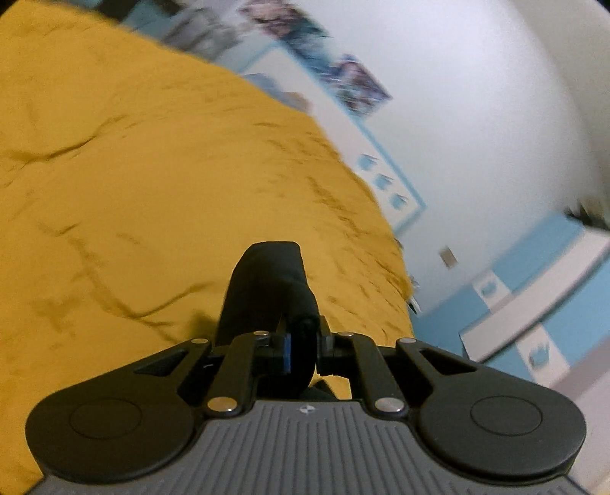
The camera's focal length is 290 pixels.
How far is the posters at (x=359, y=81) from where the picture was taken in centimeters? Approximately 167 cm
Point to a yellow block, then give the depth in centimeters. I'd need a view that shows the yellow block, and this one doesn't.
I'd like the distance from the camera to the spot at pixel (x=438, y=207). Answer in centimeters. Approximately 197 cm
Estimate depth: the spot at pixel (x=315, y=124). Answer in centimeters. Approximately 148 cm
